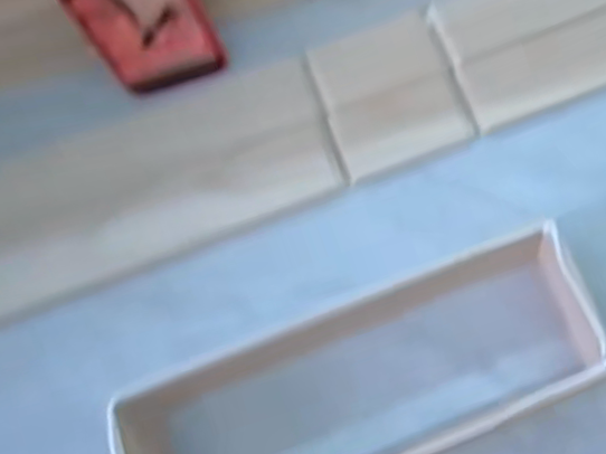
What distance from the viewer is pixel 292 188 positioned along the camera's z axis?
18.78 inches

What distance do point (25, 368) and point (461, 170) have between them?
0.320 meters

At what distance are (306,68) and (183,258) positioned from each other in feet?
0.554

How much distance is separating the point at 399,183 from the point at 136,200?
0.623 feet

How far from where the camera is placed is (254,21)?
0.526 meters

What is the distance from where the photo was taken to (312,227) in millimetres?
465

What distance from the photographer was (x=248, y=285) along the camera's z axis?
46.0cm

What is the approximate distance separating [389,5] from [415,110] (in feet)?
0.379

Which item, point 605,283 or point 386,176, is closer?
point 605,283

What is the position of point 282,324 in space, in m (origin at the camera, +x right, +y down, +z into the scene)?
(-0.011, 0.067, 0.448)

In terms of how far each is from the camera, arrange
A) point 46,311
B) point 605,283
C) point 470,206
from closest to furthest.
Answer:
point 605,283
point 470,206
point 46,311

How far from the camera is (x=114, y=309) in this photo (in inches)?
18.33

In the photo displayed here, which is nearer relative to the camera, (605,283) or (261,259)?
(605,283)

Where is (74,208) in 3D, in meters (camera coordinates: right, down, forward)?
(-0.155, -0.011, 0.514)

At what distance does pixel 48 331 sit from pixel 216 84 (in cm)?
22.0

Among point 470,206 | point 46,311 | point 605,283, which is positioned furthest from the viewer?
point 46,311

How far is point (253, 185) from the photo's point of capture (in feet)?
1.598

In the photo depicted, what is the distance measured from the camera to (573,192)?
41.4cm

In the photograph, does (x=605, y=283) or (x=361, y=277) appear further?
(x=361, y=277)

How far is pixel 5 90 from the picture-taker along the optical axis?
59.0 centimetres

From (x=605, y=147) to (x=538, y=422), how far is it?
19.5cm

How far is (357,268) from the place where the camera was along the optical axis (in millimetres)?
451

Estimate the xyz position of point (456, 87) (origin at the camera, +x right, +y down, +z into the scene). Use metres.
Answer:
(0.114, -0.102, 0.465)
